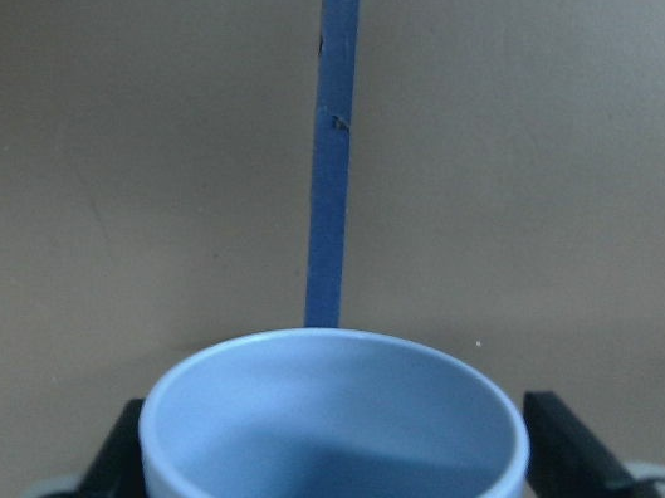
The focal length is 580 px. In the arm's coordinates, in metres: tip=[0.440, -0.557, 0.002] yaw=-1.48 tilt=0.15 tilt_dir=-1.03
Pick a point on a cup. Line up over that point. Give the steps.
Cup: pixel (312, 413)
Going straight down, the gripper lands at: (337, 408)
Offset right in the image ≈ -0.009 m
Offset up in the image ≈ 0.004 m
Image right, in the arm's axes = (cos(yaw), sin(yaw)) = (cos(-1.48), sin(-1.48)) = (0.091, -0.996)
Image up, in the arm's axes = (-sin(yaw), cos(yaw)) = (0.996, 0.091)
Move = offset right × image right + offset up × image up = -0.009 × (0.091, -0.996) + 0.004 × (0.996, 0.091) = (0.003, 0.009) m
Goal = tip + move = (0.440, -0.557) + (0.003, 0.009) = (0.443, -0.548) m
Distance to move = √(0.003² + 0.009²) = 0.009 m
Lined up before moving (within 0.02 m)? 0.009 < 0.02, so yes
